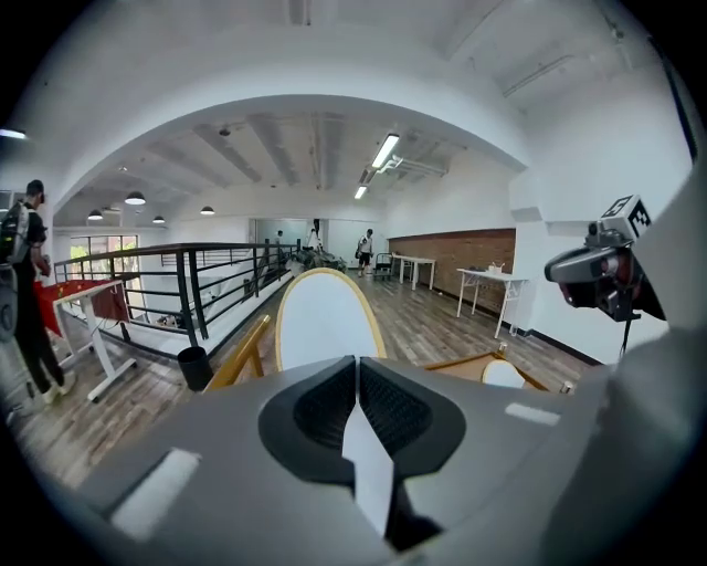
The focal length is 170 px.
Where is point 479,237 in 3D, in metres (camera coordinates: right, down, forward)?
(2.198, -0.710, 2.512)

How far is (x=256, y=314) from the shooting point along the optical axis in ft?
7.107

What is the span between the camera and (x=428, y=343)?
1.652m

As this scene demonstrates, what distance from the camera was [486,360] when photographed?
0.390 metres

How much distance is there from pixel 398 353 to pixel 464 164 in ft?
11.447

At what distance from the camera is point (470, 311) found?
2.527 metres

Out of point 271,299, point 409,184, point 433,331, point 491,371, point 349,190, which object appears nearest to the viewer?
point 491,371

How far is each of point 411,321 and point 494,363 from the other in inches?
75.65

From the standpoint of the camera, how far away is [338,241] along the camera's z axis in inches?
228.86

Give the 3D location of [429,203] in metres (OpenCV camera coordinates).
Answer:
(1.834, -1.832, 3.776)

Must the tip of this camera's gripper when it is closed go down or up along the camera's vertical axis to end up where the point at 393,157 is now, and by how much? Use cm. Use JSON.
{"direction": "up", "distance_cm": 236.5}

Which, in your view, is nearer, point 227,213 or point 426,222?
point 426,222

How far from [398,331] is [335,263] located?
2414 millimetres

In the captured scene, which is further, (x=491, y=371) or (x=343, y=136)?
(x=343, y=136)

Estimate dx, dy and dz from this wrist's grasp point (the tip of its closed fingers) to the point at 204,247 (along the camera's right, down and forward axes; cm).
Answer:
(-143.3, -33.8, 113.6)

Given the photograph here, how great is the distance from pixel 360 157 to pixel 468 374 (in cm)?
475.9

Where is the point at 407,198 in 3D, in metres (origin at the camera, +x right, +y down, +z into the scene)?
(1.615, -2.482, 4.842)

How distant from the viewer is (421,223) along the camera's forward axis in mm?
4205

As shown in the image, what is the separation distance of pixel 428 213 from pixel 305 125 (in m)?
3.445

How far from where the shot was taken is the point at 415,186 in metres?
4.291

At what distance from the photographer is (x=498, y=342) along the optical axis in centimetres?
152.5

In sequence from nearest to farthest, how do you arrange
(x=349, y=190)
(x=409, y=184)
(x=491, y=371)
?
(x=491, y=371)
(x=409, y=184)
(x=349, y=190)

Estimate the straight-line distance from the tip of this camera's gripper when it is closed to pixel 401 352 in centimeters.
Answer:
161.0

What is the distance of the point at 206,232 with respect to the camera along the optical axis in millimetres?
5021

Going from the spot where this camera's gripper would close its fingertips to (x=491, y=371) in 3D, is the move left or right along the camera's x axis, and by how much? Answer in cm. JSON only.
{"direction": "right", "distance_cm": 33.3}

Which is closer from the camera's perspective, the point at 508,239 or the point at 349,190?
the point at 508,239

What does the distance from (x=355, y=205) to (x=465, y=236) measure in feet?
13.163
